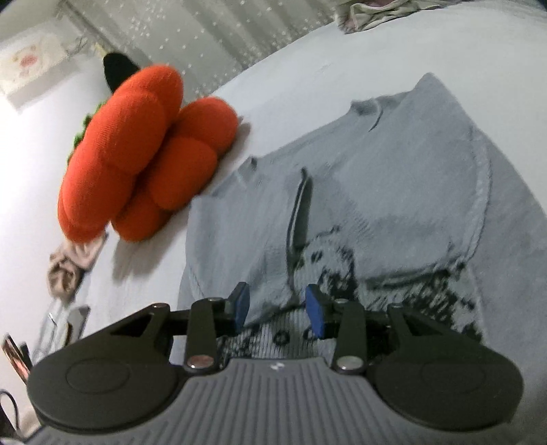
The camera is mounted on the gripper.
Question: Quick one: the spot at pixel x=344, y=100 or the spot at pixel x=137, y=226, which is farther out from the camera? Reply in plain English.
Answer: Looking at the spot at pixel x=137, y=226 and the spot at pixel x=344, y=100, the one further back is the spot at pixel x=137, y=226.

Question: The spot at pixel x=80, y=175 or the spot at pixel x=249, y=331, which one's closer? Reply in plain English.
Answer: Between the spot at pixel x=249, y=331 and the spot at pixel x=80, y=175, the one that comes first in depth is the spot at pixel x=249, y=331.

Question: Which one's further back, the spot at pixel x=151, y=158 or the spot at pixel x=323, y=249? Reply in plain English.
Answer: Between the spot at pixel x=323, y=249 and the spot at pixel x=151, y=158, the one that lies farther from the camera is the spot at pixel x=151, y=158.

Question: Are the camera and the spot at pixel x=318, y=166 more than 10cm apart? Return a boolean.
Answer: True

Question: Distance between the spot at pixel x=344, y=100 and the spot at pixel x=323, y=249 please
[cm] Reply in plain English.
Answer: distance from the spot at pixel x=344, y=100 to the spot at pixel x=323, y=249 is roughly 22.0cm

